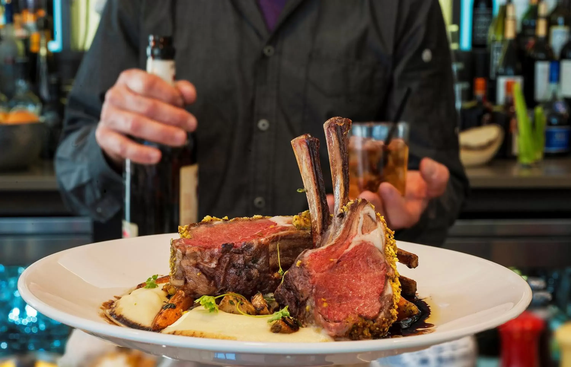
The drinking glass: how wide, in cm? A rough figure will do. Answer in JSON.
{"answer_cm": 9}
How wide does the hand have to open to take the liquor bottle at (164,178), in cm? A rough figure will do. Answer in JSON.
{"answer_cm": 8}
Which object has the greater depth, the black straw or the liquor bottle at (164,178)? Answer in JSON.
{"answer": "black straw"}
